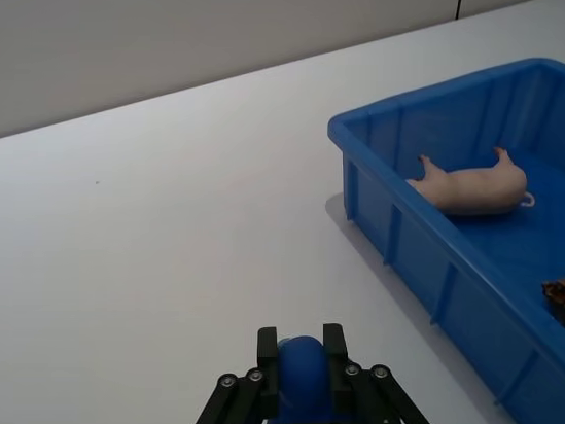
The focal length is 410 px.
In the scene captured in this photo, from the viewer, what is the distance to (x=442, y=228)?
0.544ft

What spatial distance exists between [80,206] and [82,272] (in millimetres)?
69

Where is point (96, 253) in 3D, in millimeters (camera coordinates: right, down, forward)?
(-125, 28, 270)

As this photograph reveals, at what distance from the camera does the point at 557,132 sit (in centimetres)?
28.3

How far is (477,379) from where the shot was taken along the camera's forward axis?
0.194 meters

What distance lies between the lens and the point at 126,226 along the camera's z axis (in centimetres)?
28.7

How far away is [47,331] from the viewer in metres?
0.228

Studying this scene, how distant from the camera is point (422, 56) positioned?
47.0cm

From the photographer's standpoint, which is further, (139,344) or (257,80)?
(257,80)

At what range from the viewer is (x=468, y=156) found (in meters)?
0.297

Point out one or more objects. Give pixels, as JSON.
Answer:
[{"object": "small blue ball", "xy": [299, 368]}]

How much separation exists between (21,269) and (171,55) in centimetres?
27.3

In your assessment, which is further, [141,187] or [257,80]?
[257,80]

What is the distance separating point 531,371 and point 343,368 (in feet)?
0.230

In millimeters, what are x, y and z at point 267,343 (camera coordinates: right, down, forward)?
(-6, 52, 162)

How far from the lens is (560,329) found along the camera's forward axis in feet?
0.440

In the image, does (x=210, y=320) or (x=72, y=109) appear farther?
(x=72, y=109)

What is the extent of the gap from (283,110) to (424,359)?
0.269 m
